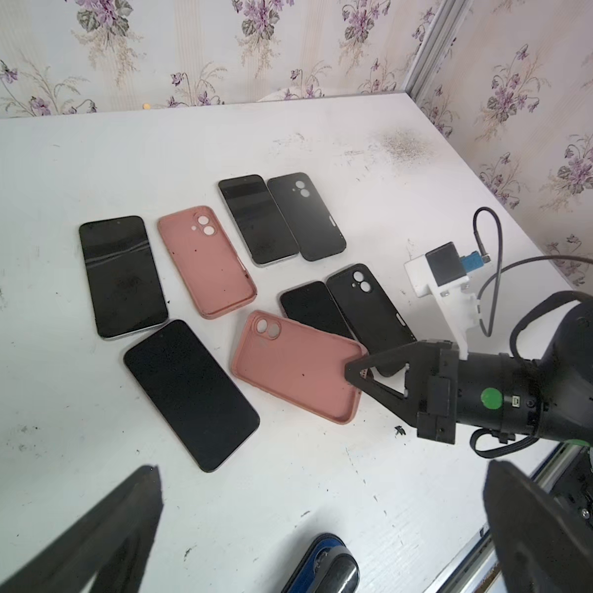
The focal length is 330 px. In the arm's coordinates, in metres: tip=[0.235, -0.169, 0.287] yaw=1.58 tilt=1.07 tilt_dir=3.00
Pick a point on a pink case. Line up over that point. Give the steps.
Pink case: pixel (294, 365)
Going straight down, the gripper lands at: (244, 514)
Offset right in the image: about 0.033 m
Offset up in the image: about 0.125 m
Image right, in the arm's axes = (cos(yaw), sin(yaw)) = (cos(1.58), sin(1.58)) = (-0.009, 1.000)
Image up, in the arm's axes = (-sin(yaw), cos(yaw)) = (-1.000, -0.009)
Move = offset right * image right + offset up * image up = 0.033 * (-0.009, 1.000) + 0.125 * (-1.000, -0.009) = (-0.125, 0.032) m
Goal = tip + move = (0.235, -0.169) + (-0.125, 0.032) = (0.110, -0.137) m
Length of the move = sqrt((-0.125)^2 + 0.032^2) = 0.129 m
Lined up to begin with (within 0.02 m)? 0.129 >= 0.02, so no
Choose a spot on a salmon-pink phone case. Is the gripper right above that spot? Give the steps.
Salmon-pink phone case: pixel (215, 275)
Going straight down, the gripper lands at: (244, 514)
Offset right in the image: about -0.068 m
Offset up in the image: about 0.244 m
Image right, in the arm's axes = (cos(yaw), sin(yaw)) = (cos(1.58), sin(1.58)) = (-0.009, 1.000)
Image up, in the arm's axes = (-sin(yaw), cos(yaw)) = (-1.000, -0.009)
Move = offset right * image right + offset up * image up = -0.068 * (-0.009, 1.000) + 0.244 * (-1.000, -0.009) = (-0.243, -0.070) m
Goal = tip + move = (0.235, -0.169) + (-0.243, -0.070) = (-0.008, -0.239) m
Length of the move = sqrt((-0.243)^2 + (-0.070)^2) = 0.253 m
Lined up (within 0.02 m)? 0.253 >= 0.02, so no
